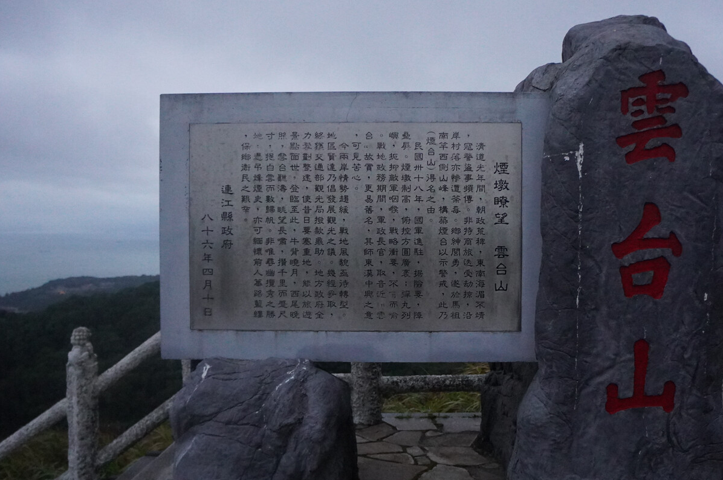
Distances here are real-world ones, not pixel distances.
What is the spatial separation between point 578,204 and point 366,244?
4.74 feet

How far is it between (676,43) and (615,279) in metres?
1.55

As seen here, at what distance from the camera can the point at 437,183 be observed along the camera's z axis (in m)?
3.81

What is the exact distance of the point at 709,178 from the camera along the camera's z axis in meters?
3.25

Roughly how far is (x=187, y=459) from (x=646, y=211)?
3.37m

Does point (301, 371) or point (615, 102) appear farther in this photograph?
point (301, 371)

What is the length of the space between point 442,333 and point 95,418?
304 cm

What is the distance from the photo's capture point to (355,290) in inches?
153

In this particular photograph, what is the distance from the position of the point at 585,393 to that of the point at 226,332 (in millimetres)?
2471

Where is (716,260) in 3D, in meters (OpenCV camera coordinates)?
(2.22, 0.13, 3.28)

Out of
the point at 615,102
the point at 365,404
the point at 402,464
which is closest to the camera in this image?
the point at 615,102

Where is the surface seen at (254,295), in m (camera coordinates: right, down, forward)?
(-0.76, 0.39, 3.98)

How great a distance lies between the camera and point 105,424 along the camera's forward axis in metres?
7.88

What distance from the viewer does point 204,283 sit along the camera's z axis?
402cm

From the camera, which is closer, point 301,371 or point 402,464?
point 301,371

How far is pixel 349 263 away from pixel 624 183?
1875 mm

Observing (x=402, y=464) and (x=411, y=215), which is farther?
(x=402, y=464)

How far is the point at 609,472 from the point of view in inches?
131

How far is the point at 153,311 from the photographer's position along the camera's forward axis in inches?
334

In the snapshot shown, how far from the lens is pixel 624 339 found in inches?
131

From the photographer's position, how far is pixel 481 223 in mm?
3789

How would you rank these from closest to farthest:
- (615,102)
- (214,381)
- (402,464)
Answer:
(615,102) → (214,381) → (402,464)

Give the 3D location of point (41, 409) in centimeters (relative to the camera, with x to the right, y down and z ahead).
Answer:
(-443, 236, 802)
